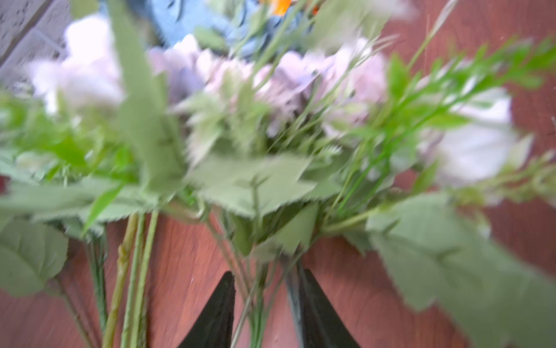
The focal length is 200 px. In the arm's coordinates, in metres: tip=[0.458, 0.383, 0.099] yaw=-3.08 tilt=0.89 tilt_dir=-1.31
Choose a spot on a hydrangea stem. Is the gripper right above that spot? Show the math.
Hydrangea stem: at (124, 248)
Spot straight below the gripper: (288, 270)
Error right in the picture: about -0.144 m
Error up in the picture: about 0.018 m
Picture right, in the arm's axes = (cos(yaw), sin(yaw)) = (cos(-3.08), sin(-3.08)) = (-0.998, -0.062)
Picture up, in the arm's axes = (-sin(yaw), cos(yaw)) = (0.062, -0.998)
Move = error right * picture right + error up * picture up = -0.144 * (-0.998, -0.062) + 0.018 * (0.062, -0.998) = (0.145, -0.009) m
Goal = tip + move = (0.458, 0.383) + (0.145, -0.009) = (0.603, 0.374) m
Distance to move = sqrt(0.145^2 + (-0.009)^2) = 0.145 m
Lined up (within 0.02 m)? 0.145 >= 0.02, so no
